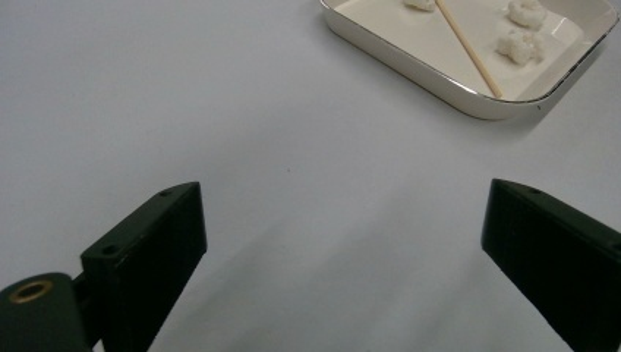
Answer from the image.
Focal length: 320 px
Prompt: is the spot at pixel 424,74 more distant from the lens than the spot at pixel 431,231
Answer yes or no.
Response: yes

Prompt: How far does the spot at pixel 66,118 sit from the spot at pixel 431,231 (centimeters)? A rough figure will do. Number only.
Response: 18

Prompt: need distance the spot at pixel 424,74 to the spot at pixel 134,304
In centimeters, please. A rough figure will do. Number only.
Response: 16

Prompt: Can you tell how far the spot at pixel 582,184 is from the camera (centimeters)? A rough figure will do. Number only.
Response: 15

